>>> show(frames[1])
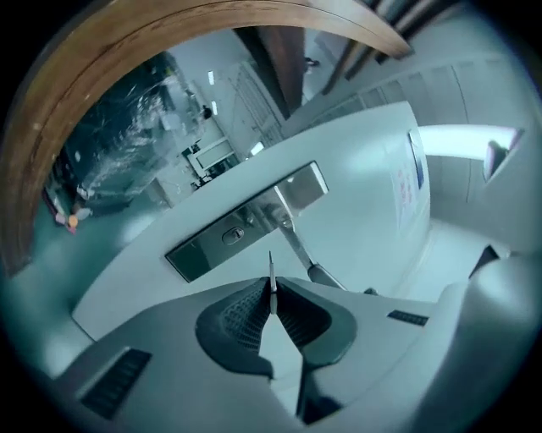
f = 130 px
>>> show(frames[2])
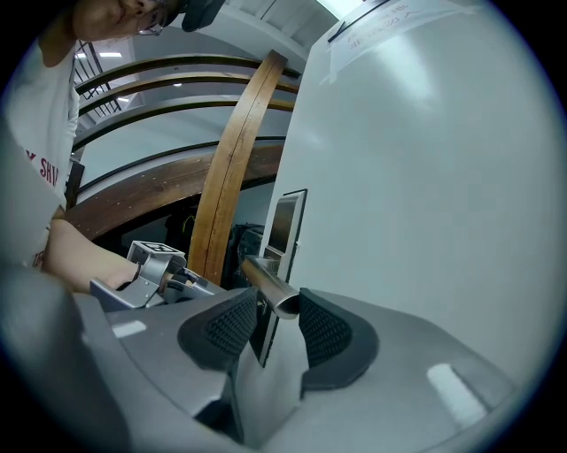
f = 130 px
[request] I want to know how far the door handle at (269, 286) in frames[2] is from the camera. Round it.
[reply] 12 centimetres
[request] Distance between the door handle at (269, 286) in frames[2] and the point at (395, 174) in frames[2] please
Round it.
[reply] 16 centimetres
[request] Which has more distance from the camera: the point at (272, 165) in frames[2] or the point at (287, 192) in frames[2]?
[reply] The point at (272, 165) in frames[2]
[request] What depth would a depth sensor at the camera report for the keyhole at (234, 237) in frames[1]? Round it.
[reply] 22 centimetres
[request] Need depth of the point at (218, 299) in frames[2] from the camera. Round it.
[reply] 8 centimetres
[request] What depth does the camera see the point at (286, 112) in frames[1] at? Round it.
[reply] 160 centimetres
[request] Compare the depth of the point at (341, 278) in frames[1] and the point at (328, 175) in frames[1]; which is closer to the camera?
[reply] The point at (328, 175) in frames[1]
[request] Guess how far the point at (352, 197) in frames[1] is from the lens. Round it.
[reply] 30 centimetres
